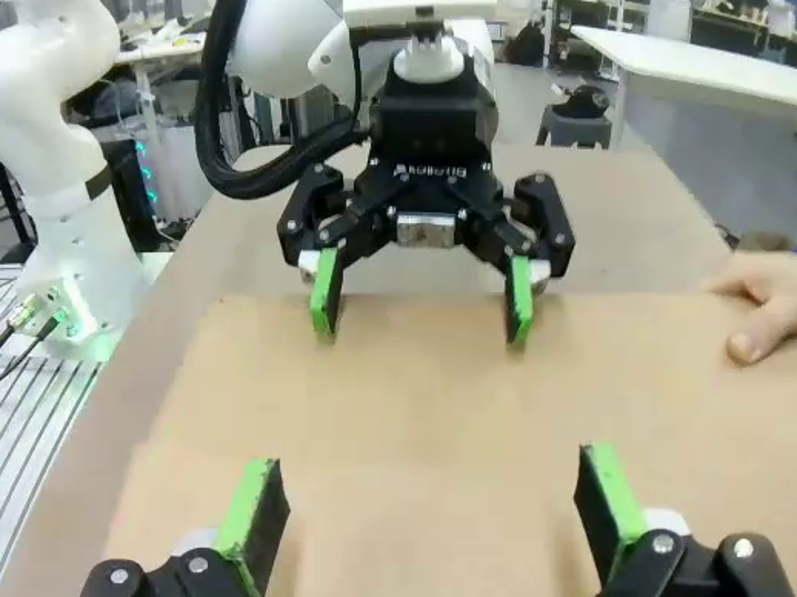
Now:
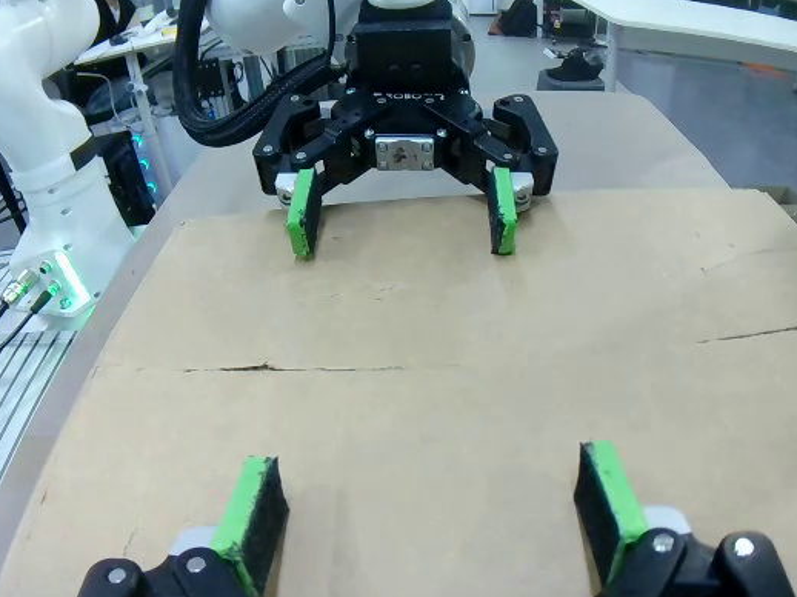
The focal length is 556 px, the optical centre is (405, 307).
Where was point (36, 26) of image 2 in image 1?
[56, 49]
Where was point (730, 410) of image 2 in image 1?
hidden
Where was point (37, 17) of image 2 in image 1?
[58, 39]
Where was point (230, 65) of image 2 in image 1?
[238, 81]
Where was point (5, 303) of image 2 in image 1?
[11, 327]
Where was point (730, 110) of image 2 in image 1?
[730, 151]
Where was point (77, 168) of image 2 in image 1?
[92, 198]
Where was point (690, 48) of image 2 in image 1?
[698, 97]
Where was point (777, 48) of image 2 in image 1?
[785, 101]
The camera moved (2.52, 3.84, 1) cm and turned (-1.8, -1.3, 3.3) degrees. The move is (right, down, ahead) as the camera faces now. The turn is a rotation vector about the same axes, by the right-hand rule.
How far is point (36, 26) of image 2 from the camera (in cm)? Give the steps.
In image 1: (56, 49)
Lens distortion: too large to triangulate
Depth by eye ≈ 44.9 cm
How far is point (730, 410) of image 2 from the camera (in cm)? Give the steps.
In image 1: hidden, so can't triangulate
Depth by eye ≈ 15.8 cm
